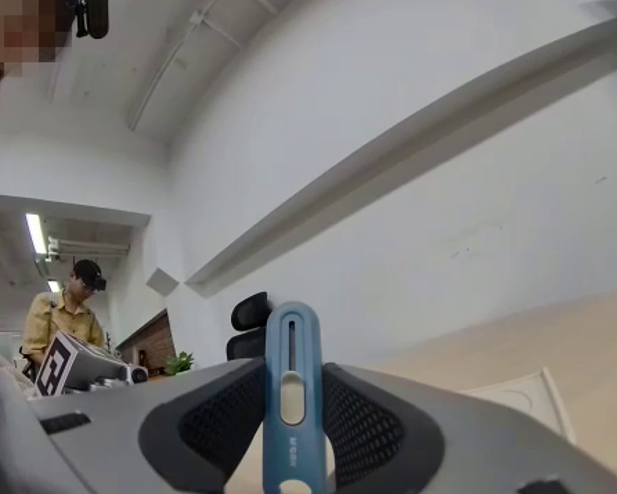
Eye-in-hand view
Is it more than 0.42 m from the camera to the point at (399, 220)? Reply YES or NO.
YES
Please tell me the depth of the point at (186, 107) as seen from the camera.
156.6 cm
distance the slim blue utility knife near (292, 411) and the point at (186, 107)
232.5 cm
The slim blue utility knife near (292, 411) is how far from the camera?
9.1 cm
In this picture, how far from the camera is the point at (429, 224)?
71.3 cm
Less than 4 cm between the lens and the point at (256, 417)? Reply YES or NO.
NO
